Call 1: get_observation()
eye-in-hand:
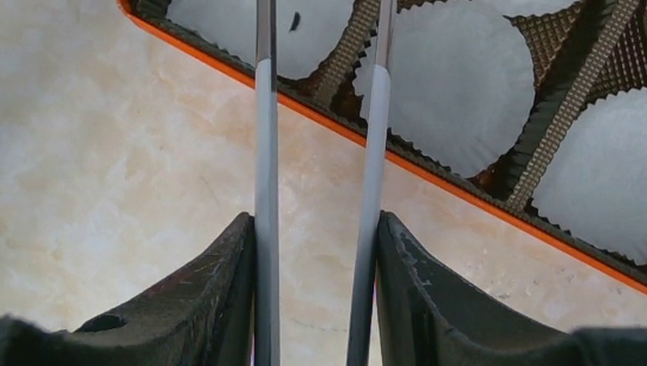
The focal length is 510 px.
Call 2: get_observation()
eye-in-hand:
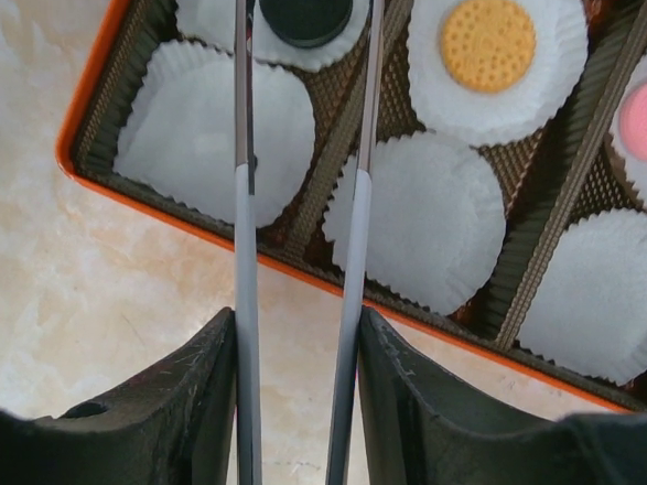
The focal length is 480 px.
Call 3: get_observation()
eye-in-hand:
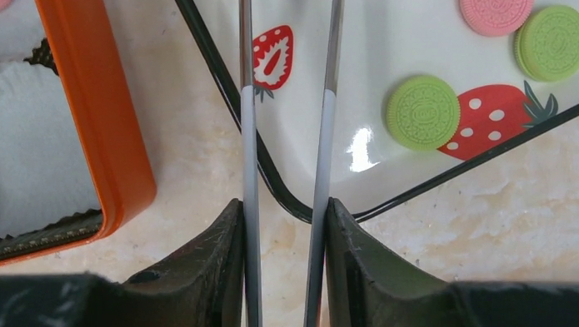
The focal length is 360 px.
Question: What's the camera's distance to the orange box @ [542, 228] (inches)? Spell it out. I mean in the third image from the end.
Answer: ten inches

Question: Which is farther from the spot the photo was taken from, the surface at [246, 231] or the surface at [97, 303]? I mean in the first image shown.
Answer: the surface at [97, 303]

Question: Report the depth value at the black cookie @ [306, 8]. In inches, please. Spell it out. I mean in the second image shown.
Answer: nine inches

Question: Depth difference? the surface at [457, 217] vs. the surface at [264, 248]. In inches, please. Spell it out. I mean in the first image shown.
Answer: six inches

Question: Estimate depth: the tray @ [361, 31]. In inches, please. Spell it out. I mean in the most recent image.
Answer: eight inches

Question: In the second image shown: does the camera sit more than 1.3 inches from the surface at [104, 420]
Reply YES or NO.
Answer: YES

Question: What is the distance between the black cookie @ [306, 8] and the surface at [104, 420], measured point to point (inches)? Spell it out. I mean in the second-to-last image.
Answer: nine inches

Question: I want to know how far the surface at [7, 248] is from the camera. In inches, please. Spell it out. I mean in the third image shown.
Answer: seven inches

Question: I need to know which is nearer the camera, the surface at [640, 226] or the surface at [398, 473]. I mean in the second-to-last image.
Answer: the surface at [398, 473]

